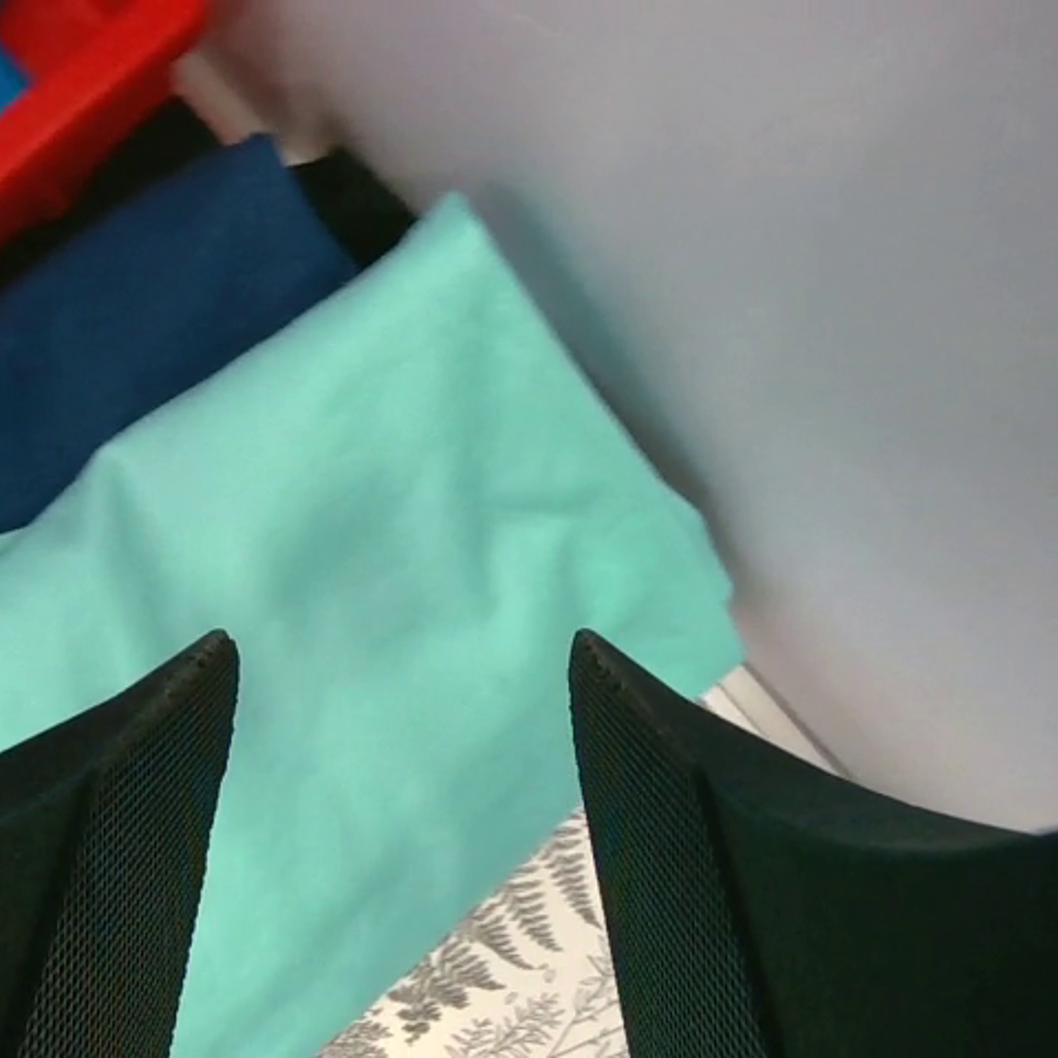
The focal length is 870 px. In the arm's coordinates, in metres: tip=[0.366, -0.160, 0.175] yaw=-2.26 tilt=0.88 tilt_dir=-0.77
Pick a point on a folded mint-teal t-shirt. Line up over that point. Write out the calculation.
Folded mint-teal t-shirt: at (364, 552)
Spot straight below the gripper: (370, 607)
Error right in the image ≈ -0.001 m
Error up in the image ≈ 0.016 m
Image right, in the arm's axes = (cos(yaw), sin(yaw)) = (cos(-2.26), sin(-2.26)) = (-0.636, -0.772)
Image up, in the arm's axes = (-sin(yaw), cos(yaw)) = (0.772, -0.636)
Move = error right * image right + error up * image up = -0.001 * (-0.636, -0.772) + 0.016 * (0.772, -0.636) = (0.013, -0.009) m
Goal = tip + move = (0.366, -0.160) + (0.013, -0.009) = (0.379, -0.169) m
Length of the move = sqrt(0.013^2 + (-0.009)^2) = 0.016 m
Lined up before moving (within 0.02 m)? 0.016 < 0.02, so yes
